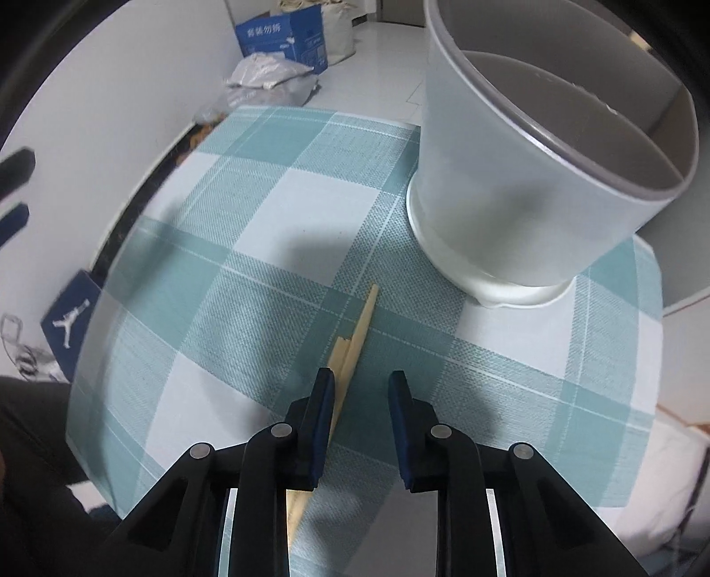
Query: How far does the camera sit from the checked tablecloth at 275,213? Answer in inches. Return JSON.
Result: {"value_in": 6.4}
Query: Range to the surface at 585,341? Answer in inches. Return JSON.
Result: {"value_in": 5.0}
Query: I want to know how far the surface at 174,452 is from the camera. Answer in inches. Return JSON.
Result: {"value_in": 4.6}
